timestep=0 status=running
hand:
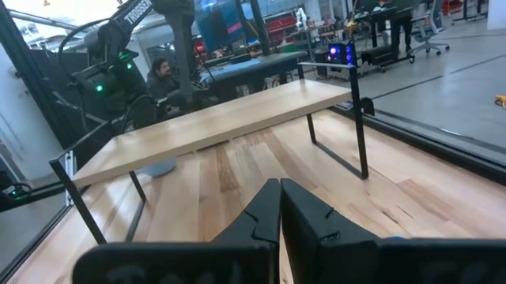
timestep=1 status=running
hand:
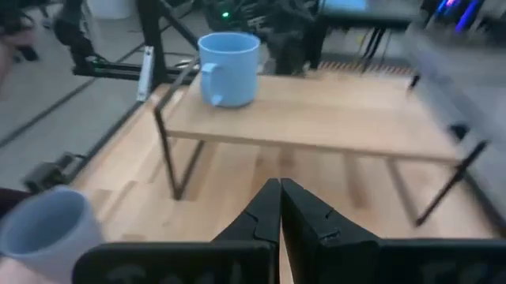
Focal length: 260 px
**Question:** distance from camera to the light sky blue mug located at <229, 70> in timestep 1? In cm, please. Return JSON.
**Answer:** {"estimate_cm": 33.4}

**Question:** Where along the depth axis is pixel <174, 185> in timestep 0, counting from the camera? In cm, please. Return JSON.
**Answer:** {"estimate_cm": 57.7}

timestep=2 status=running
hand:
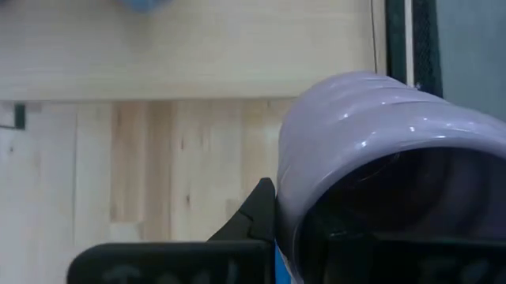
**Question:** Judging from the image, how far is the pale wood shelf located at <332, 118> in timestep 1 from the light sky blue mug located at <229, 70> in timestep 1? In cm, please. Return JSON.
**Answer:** {"estimate_cm": 16.3}

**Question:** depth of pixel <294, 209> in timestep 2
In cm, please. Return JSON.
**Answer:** {"estimate_cm": 8.1}

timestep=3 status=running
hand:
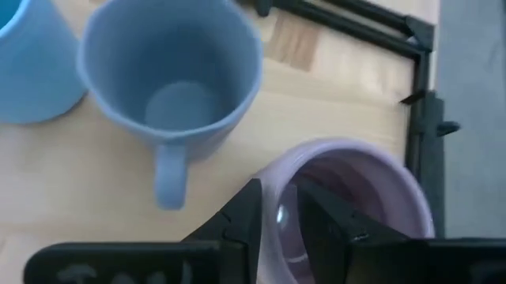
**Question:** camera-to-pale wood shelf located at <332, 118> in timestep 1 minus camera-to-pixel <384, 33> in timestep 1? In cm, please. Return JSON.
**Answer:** {"estimate_cm": -61.3}

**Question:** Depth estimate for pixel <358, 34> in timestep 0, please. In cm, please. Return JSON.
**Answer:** {"estimate_cm": 425.2}

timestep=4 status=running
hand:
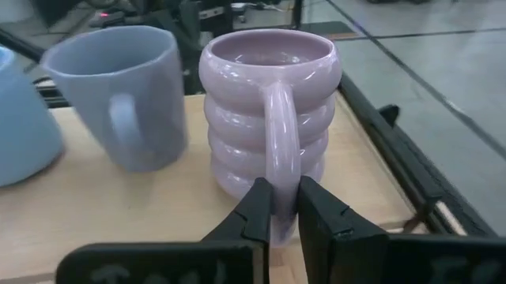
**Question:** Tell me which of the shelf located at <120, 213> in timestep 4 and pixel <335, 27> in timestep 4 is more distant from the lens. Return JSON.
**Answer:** {"estimate": "pixel <335, 27> in timestep 4"}

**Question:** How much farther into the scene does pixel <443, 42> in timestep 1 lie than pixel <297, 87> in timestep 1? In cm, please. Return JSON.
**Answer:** {"estimate_cm": 291.1}

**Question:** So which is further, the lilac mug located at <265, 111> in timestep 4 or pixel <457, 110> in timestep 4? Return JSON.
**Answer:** {"estimate": "pixel <457, 110> in timestep 4"}

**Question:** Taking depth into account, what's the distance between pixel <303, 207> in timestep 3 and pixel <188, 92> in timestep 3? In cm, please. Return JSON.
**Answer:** {"estimate_cm": 15.7}

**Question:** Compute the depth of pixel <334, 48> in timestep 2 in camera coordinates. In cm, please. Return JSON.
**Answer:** {"estimate_cm": 23.0}

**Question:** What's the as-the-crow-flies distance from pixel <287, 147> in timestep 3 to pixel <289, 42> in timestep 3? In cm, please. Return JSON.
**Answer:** {"estimate_cm": 28.2}

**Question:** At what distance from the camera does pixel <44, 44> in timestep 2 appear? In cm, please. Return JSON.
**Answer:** {"estimate_cm": 19.9}

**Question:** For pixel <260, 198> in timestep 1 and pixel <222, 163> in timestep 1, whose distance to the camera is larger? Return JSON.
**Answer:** {"estimate": "pixel <222, 163> in timestep 1"}

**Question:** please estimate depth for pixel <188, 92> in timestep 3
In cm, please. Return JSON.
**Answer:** {"estimate_cm": 21.6}

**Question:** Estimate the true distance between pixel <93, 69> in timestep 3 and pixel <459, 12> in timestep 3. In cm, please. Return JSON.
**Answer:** {"estimate_cm": 257.3}

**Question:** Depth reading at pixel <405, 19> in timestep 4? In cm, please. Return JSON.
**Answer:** {"estimate_cm": 328.0}

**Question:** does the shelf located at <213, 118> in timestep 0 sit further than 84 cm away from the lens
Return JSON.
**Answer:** {"estimate": false}

